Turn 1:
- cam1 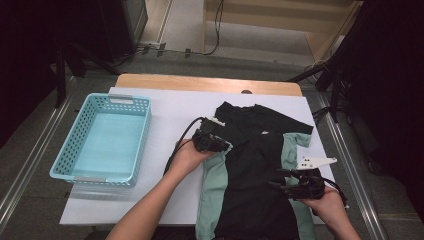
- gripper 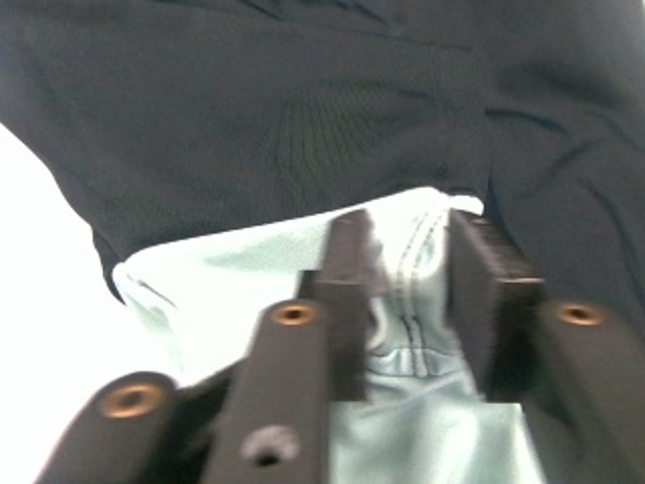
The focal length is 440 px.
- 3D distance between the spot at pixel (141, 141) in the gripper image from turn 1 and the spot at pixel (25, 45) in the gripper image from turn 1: 0.051 m
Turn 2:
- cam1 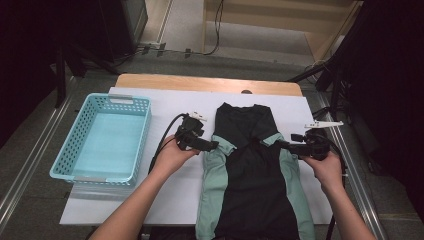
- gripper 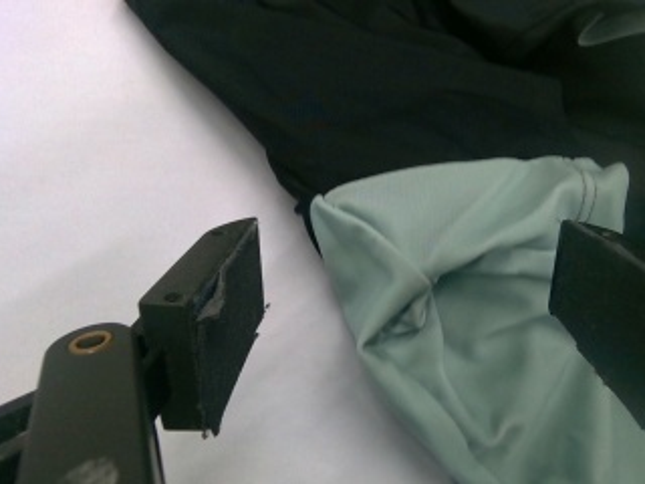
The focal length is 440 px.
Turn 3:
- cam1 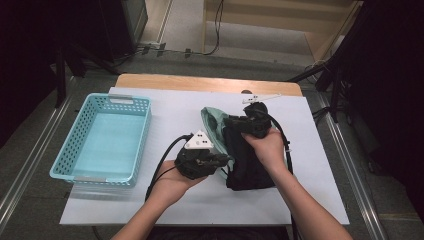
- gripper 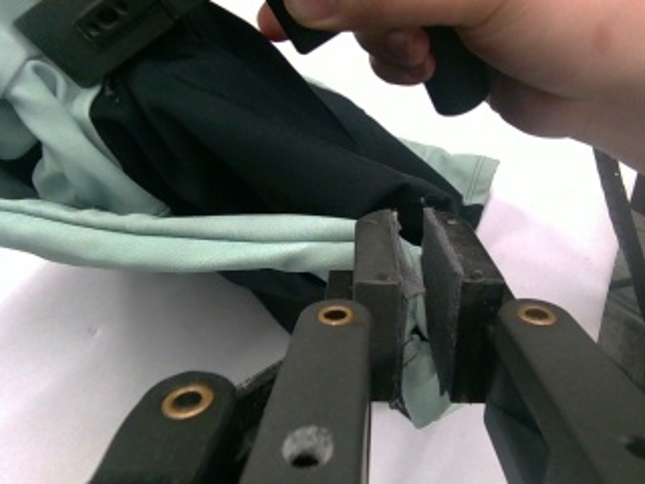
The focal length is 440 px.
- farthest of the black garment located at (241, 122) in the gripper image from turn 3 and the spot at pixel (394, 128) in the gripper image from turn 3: the spot at pixel (394, 128) in the gripper image from turn 3
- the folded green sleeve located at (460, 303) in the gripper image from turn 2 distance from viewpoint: 0.138 m
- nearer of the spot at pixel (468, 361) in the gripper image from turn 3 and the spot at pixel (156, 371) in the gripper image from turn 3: the spot at pixel (468, 361) in the gripper image from turn 3
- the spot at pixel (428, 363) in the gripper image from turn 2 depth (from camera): 0.129 m
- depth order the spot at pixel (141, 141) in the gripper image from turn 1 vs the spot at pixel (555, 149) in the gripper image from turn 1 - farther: the spot at pixel (555, 149) in the gripper image from turn 1
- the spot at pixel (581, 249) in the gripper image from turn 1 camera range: 0.149 m
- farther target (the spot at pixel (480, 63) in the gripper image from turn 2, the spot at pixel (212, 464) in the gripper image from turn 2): the spot at pixel (480, 63) in the gripper image from turn 2
